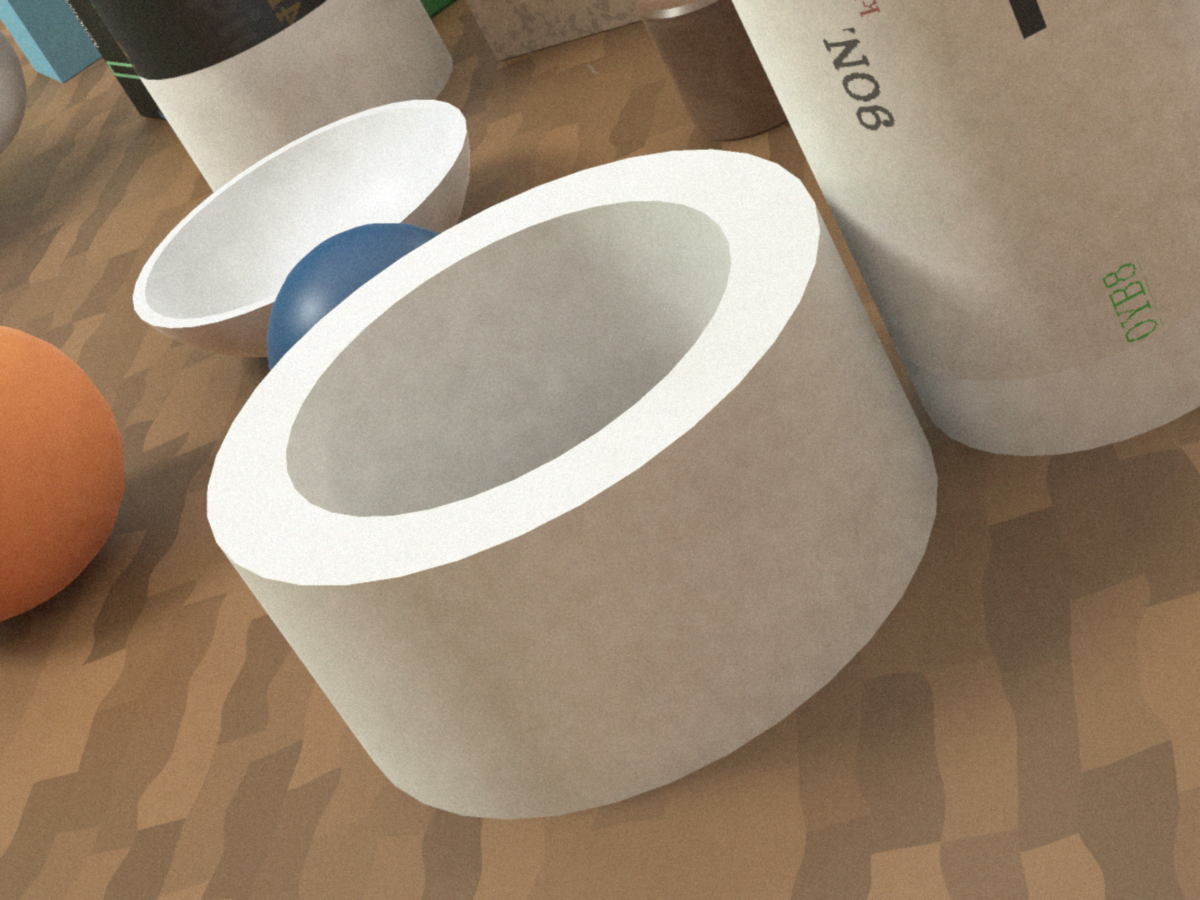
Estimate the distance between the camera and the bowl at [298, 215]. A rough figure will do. 510 mm
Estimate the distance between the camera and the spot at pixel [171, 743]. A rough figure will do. 370 mm
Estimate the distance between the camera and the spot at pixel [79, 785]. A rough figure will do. 373 mm
